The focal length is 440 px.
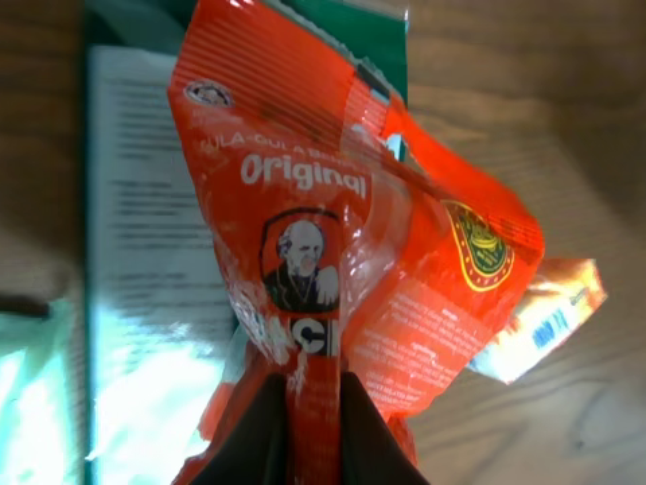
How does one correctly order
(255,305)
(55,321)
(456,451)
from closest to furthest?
(255,305) → (55,321) → (456,451)

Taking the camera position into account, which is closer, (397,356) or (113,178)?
(397,356)

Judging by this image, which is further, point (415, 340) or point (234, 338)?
point (234, 338)

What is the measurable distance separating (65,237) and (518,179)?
0.237 metres

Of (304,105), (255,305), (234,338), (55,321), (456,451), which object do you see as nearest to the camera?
(255,305)

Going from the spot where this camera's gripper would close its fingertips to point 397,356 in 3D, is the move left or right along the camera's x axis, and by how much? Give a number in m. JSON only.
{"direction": "right", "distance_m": 0.024}

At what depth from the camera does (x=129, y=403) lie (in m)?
0.159

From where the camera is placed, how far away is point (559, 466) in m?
0.304

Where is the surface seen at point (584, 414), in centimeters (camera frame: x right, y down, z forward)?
(18.4, 12.1, 31.3)

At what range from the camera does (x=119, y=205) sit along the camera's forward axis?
15.3cm

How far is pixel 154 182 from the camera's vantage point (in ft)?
0.513

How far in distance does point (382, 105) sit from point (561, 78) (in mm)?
211

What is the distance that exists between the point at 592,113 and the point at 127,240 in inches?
11.45

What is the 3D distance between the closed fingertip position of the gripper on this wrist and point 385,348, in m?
0.027

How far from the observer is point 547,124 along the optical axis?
0.269 m

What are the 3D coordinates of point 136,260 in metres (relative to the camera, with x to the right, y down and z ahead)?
(-0.068, 0.007, 0.157)

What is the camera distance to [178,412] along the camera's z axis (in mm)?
166

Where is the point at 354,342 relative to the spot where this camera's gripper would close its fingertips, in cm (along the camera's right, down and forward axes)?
(1.3, -1.0, 1.0)

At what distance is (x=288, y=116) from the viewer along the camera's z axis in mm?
104

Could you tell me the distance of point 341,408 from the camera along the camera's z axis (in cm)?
7.6

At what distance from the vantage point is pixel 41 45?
0.474ft

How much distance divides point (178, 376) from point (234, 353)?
2.3cm

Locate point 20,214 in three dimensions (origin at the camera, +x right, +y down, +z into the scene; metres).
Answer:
(-0.105, -0.010, 0.146)

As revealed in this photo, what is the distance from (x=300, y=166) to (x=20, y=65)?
0.120m

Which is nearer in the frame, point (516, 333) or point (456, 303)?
point (456, 303)

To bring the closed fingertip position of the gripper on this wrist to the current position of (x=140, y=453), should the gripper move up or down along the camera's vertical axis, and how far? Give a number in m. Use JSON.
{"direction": "down", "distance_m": 0.046}

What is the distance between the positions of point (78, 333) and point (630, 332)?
0.363 m
